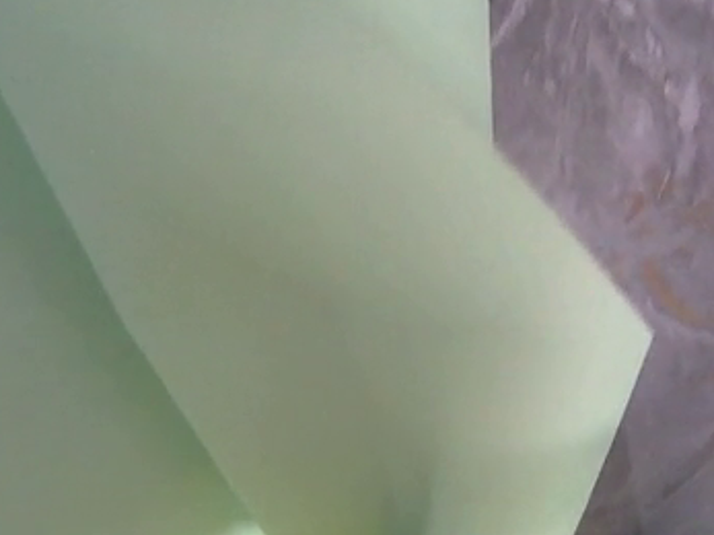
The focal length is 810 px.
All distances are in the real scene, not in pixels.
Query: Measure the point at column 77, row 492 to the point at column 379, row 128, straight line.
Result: Close to 0.056 m.
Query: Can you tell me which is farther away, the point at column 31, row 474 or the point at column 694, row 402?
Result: I think the point at column 694, row 402.
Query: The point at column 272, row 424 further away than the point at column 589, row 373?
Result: no
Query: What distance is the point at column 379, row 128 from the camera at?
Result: 0.103 m.
